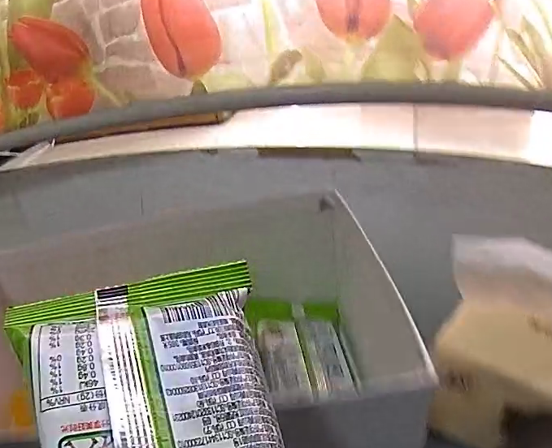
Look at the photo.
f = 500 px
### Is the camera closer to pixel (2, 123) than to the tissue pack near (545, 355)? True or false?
false

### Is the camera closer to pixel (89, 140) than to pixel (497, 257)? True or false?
false

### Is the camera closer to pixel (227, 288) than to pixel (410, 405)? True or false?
true

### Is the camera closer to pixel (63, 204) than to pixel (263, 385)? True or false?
false

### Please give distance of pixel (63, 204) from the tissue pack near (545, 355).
Somewhere around 50.9 centimeters.

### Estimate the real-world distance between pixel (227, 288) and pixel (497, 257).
Looks like 17.1 centimeters.

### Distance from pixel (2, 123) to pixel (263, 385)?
I'd say 46.7 centimeters.

